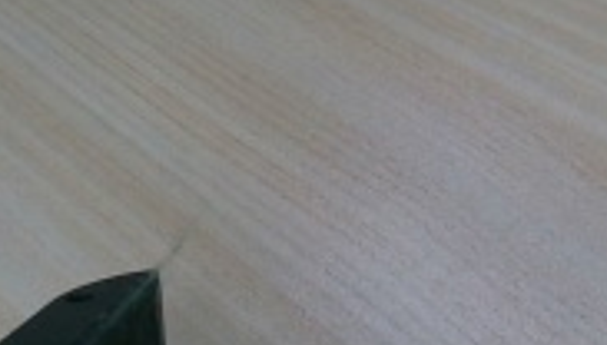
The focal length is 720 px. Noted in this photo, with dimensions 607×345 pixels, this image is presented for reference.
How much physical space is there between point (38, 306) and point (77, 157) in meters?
0.027

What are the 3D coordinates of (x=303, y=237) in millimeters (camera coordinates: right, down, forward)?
(0, 10, 115)

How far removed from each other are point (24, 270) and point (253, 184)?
0.037m

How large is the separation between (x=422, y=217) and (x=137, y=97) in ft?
0.183

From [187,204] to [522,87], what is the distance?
0.200 ft

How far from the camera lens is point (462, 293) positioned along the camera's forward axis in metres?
0.106

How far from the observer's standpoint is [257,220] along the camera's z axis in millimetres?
118

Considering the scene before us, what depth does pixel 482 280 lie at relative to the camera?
4.20 inches

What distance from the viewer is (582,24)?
0.438ft

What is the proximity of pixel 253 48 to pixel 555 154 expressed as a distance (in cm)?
5.8

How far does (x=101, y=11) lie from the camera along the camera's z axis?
14.8 cm

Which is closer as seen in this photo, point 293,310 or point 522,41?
point 293,310

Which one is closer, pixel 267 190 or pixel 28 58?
pixel 267 190

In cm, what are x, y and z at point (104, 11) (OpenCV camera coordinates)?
(-3.7, -3.0, 14.8)

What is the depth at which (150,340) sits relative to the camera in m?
0.084

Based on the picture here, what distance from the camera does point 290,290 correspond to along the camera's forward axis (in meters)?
0.110

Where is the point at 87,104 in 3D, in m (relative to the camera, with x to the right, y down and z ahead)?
(-0.037, -0.011, 0.135)

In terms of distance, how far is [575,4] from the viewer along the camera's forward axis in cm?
13.6

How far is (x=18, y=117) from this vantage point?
0.444 ft

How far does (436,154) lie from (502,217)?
0.016 m

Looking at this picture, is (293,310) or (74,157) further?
(74,157)
